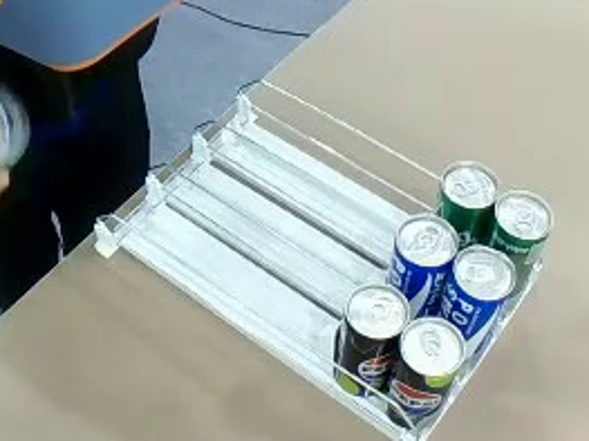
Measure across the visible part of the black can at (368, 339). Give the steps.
True size ≈ 4.7 cm
Opposite edges: (339, 329), (394, 348)
Size in the image = √((394 - 339)² + (348 - 329)²) = 58 px
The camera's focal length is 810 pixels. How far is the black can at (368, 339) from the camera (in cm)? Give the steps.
Depth = focal length × true size / size in the image = 810 × 4.7 / 58 = 65.6 cm
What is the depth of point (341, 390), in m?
0.706
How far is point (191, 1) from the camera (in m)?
2.405
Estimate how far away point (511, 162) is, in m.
0.849
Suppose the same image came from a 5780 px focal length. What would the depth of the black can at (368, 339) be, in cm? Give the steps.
Depth = focal length × true size / size in the image = 5780 × 4.7 / 58 = 468.4 cm
